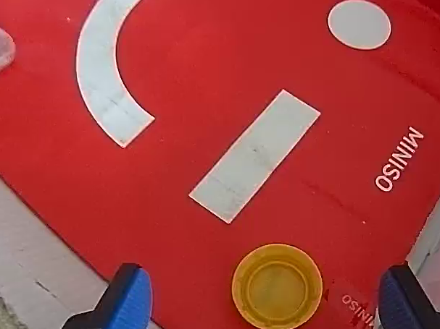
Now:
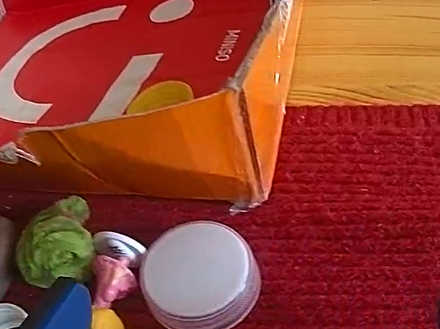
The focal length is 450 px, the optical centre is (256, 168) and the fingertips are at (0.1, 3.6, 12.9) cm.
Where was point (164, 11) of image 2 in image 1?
[349, 23]
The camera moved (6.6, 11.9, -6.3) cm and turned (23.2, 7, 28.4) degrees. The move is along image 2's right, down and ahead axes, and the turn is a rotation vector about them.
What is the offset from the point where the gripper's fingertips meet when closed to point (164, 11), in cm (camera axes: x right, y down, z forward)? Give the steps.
Same point in image 1: (349, 23)
Lens distortion: noticeable, but triangulation still works here
With the camera's turn undone = (349, 23) rotated by (-23.2, -7, -28.4) degrees = (259, 192)
Disparity in y = 192 - 11 = 181 px
Pixels from centre = 192 - 168 = 24 px
Depth = (focal length × move down - pixels from centre × move ahead) / disparity = (450 × 11.9 - 24 × (-6.3)) / 181 = (5355 - (-151.2)) / 181 = 5506.2 / 181 = 30.4 cm
Right of the camera ≈ -6.6 cm
Down from the camera ≈ -11.3 cm
From the fingertips = (right, down, depth) - fingertips = (-6.6, -11.3, 30.4) - (0.1, 3.6, 12.9) = (-6.7, -14.9, 17.5) cm
Between the fingers? no
